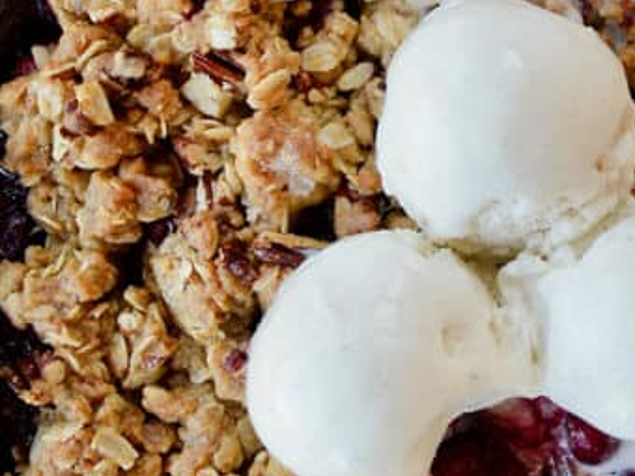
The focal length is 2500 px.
What's the distance to the scoop of vanilla ice cream at (x=376, y=363) from the camera position?

58.0 centimetres.

Give me the width of the scoop of vanilla ice cream at (x=376, y=363), please.

6.3 centimetres.

